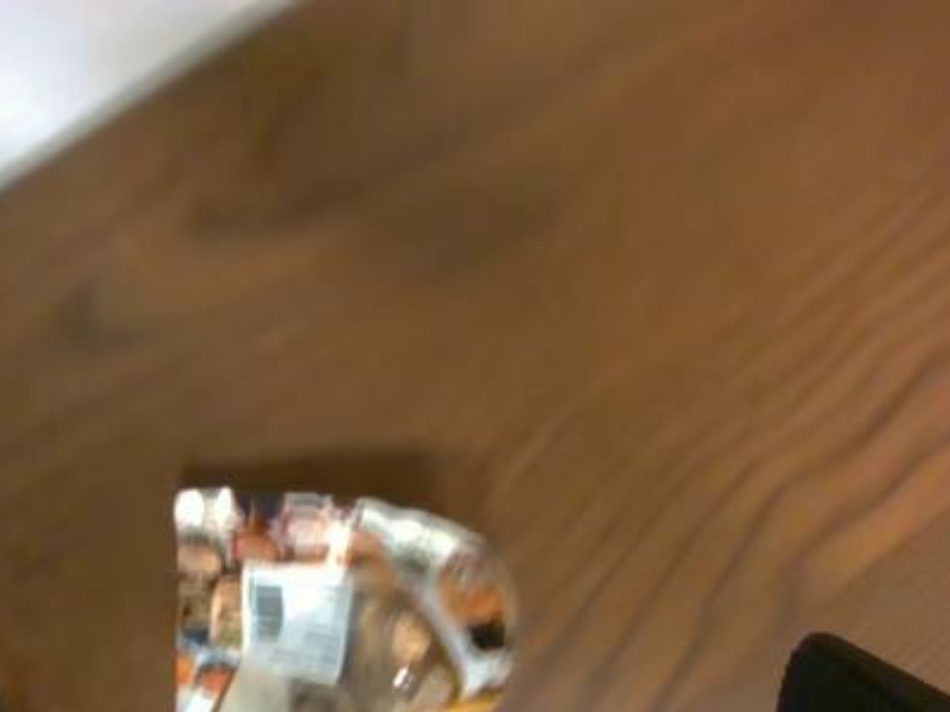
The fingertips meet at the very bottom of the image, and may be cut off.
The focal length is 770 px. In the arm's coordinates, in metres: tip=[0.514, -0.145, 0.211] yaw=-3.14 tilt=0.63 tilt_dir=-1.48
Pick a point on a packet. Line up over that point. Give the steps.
Packet: pixel (347, 615)
Going straight down, the gripper lands at: (416, 625)
Gap right in the picture ~ -0.025 m
Gap up in the picture ~ 0.002 m
Picture right, in the arm's axes = (cos(yaw), sin(yaw)) = (cos(-3.14), sin(-3.14)) = (-1.000, -0.002)
Picture up, in the arm's axes = (-sin(yaw), cos(yaw)) = (0.002, -1.000)
Move = gap right * picture right + gap up * picture up = -0.025 * (-1.000, -0.002) + 0.002 * (0.002, -1.000) = (0.025, -0.002) m
Goal = tip + move = (0.514, -0.145) + (0.025, -0.002) = (0.539, -0.147) m
Distance to move = sqrt(0.025**2 + (-0.002)**2) = 0.025 m
Lined up before moving (within 0.02 m)? 0.025 >= 0.02, so no
